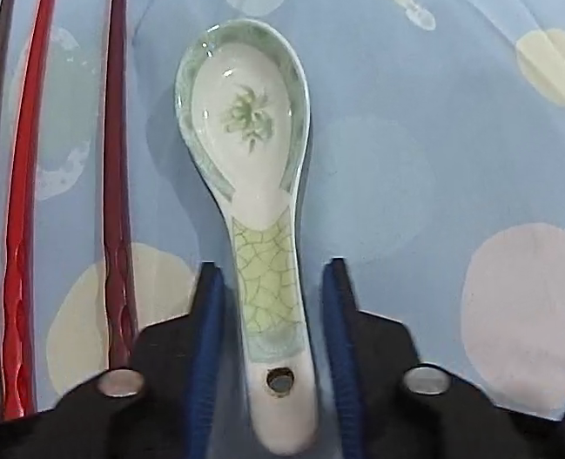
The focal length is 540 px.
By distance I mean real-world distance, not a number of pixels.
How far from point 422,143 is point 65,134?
10.8 cm

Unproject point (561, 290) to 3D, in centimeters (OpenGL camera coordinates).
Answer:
(7.2, -1.8, -12.7)

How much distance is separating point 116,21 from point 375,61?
0.301 feet

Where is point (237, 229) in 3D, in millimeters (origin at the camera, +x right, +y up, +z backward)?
(-11, 0, -128)

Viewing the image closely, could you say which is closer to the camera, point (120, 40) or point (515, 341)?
point (515, 341)

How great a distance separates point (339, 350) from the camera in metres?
0.098

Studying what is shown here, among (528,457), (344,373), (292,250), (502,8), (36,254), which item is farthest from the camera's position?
(502,8)

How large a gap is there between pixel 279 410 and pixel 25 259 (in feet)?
0.285

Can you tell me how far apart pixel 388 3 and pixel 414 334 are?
0.109 meters

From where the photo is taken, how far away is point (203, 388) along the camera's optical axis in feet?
0.286

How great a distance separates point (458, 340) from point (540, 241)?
0.115 feet

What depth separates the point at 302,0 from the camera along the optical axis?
171mm

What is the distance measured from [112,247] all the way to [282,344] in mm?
58

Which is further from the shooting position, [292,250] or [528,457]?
[292,250]

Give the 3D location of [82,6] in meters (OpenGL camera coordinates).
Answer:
(-0.076, 0.082, -0.180)

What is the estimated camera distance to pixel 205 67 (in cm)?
15.1

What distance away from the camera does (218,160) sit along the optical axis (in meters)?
0.141

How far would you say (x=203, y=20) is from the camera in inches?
6.73

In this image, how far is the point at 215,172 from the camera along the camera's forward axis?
13.9 cm

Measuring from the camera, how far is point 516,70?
0.505 ft

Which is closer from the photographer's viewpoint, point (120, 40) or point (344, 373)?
point (344, 373)

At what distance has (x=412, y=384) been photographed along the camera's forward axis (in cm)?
8.0

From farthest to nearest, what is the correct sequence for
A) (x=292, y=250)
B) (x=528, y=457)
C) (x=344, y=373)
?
(x=292, y=250) → (x=344, y=373) → (x=528, y=457)
